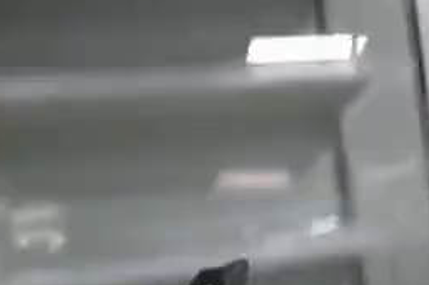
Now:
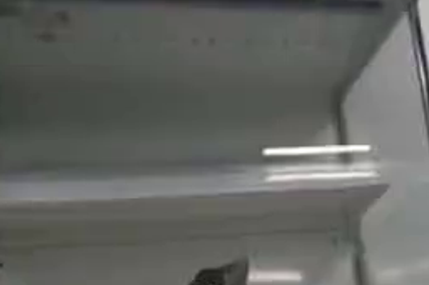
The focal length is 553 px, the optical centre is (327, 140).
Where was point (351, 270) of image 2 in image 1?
[332, 166]
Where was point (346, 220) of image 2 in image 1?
[326, 115]
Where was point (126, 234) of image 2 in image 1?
[107, 131]
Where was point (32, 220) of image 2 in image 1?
[11, 118]
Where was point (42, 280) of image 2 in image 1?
[27, 176]
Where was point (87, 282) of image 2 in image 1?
[72, 178]
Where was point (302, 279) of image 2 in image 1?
[286, 179]
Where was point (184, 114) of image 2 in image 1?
[160, 9]
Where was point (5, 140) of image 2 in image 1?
out of view
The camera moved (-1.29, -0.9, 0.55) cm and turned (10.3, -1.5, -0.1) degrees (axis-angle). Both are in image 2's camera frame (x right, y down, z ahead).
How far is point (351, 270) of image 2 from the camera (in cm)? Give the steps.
In image 1: (332, 166)
Lens distortion: small
Without the rotation = (332, 166) rotated by (-10.3, 1.5, 0.1) degrees = (347, 268)
Shift in x = 347 - 351 = -4 px, too small to triangulate
Depth ≈ 144.6 cm
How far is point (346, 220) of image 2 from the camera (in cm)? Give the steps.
In image 1: (326, 115)
Lens distortion: small
Without the rotation = (326, 115) rotated by (-10.3, 1.5, 0.1) degrees = (341, 215)
Shift in x = 341 - 346 = -5 px, too small to triangulate
Depth ≈ 148.1 cm
